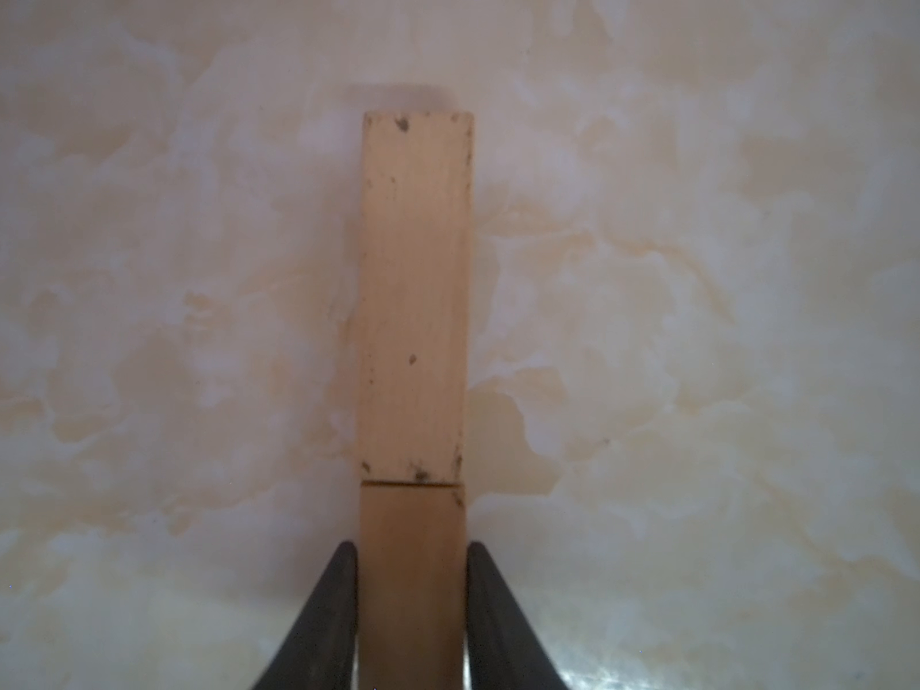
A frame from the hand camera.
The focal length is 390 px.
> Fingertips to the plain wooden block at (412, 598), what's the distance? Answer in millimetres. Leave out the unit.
16
